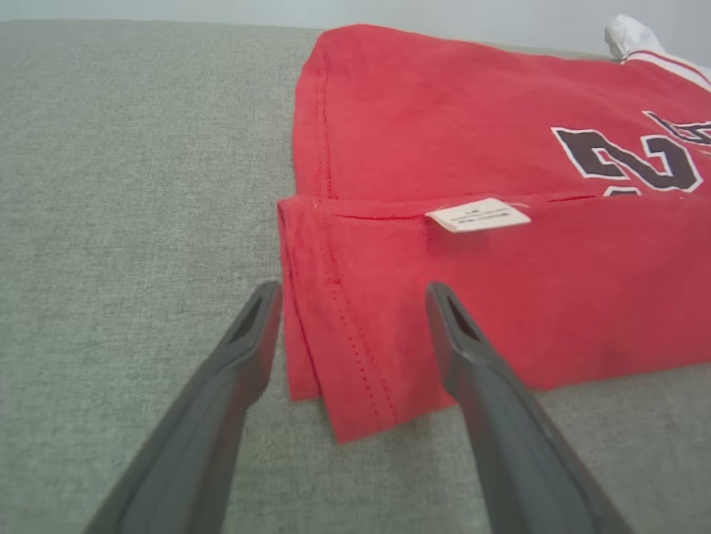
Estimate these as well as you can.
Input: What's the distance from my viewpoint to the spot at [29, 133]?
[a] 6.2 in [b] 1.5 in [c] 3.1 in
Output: a
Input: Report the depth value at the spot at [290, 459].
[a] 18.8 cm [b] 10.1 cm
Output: b
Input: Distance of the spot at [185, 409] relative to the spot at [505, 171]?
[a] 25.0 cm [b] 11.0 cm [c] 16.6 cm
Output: c
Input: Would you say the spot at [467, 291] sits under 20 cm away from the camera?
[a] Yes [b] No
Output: a
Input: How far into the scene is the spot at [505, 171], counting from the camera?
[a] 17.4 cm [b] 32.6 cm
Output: a
